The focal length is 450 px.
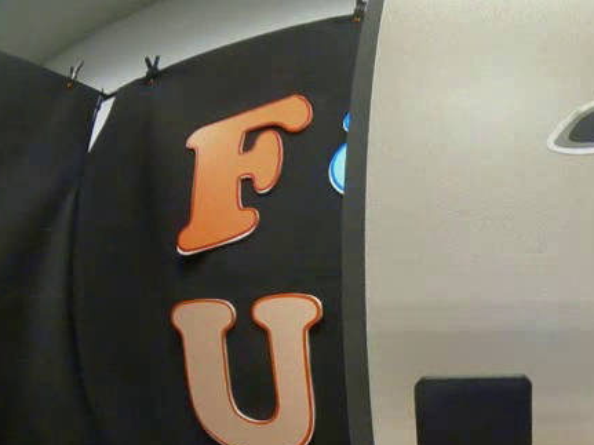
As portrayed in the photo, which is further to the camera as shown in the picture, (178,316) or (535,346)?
(178,316)

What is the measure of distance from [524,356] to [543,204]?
0.229ft

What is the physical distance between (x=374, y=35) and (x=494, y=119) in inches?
3.47

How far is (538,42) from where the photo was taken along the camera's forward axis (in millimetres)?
179

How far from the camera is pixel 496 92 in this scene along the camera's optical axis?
0.179 meters

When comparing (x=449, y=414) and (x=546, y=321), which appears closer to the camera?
(x=449, y=414)

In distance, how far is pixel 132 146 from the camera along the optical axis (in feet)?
3.430

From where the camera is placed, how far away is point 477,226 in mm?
163

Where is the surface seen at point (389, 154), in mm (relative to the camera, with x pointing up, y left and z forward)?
(34, -38, 190)

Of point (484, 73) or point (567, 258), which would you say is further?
point (484, 73)

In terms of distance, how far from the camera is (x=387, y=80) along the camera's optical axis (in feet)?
0.663

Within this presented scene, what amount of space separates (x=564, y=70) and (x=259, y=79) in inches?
34.13

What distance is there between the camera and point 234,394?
73.9 cm

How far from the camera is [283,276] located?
750mm

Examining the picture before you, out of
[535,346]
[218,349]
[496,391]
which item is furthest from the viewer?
[218,349]

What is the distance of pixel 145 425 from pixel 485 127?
945 mm

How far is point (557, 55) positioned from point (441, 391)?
0.180m

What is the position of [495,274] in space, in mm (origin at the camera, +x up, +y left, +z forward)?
(-21, -75, 155)

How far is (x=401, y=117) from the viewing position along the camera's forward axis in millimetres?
193

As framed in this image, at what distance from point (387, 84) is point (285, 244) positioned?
582 millimetres

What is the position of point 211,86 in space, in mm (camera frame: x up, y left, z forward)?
(378, 233, 1018)

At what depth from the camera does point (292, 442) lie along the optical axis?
663 millimetres

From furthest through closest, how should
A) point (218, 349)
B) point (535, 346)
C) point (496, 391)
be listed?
point (218, 349), point (535, 346), point (496, 391)
